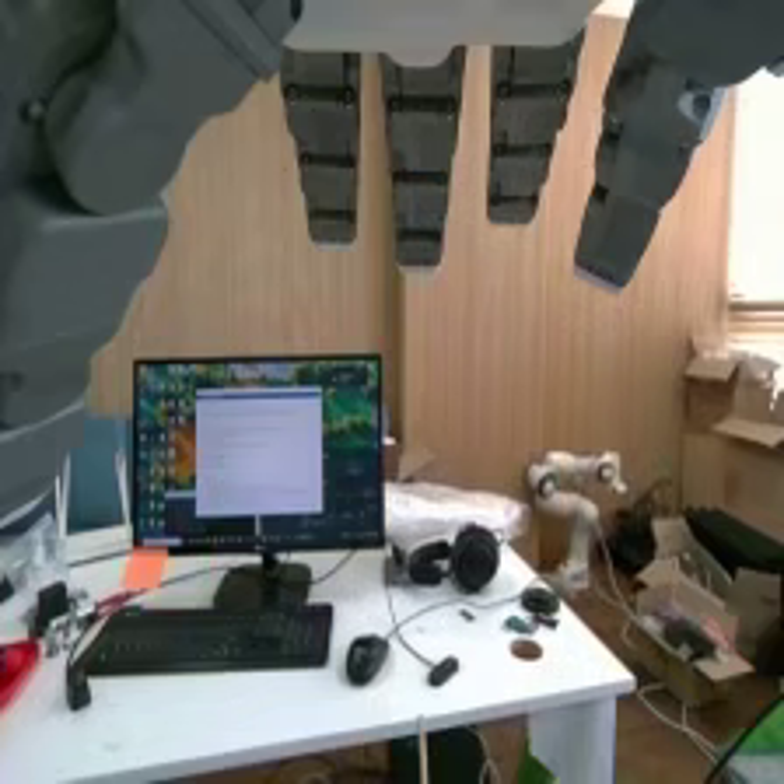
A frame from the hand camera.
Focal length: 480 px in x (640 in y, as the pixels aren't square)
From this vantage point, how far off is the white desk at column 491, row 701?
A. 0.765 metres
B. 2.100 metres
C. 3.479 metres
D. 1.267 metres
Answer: A
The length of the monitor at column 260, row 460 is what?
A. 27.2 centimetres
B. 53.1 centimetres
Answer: B
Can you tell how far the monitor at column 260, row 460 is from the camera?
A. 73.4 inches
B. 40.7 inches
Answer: B
